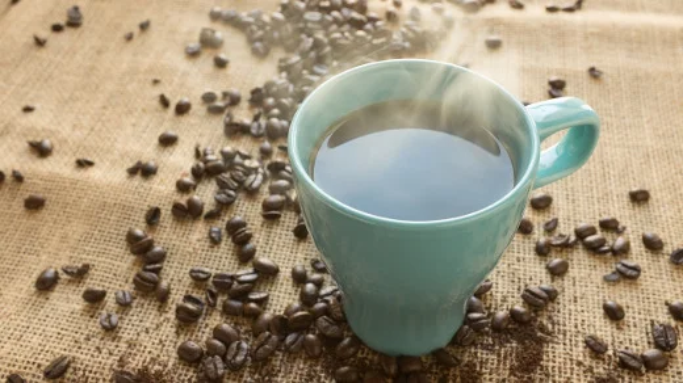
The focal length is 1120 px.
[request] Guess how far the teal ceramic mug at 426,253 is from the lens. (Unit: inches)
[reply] 16.2 in
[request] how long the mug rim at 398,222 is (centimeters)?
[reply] 9.3 cm
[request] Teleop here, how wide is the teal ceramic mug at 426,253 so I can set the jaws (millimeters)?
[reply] 96 mm
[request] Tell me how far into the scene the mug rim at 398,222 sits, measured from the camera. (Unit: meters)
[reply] 0.402 m
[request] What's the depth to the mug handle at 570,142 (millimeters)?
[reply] 456 mm
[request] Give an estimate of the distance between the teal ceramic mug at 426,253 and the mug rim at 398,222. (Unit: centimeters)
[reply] 1.8 cm
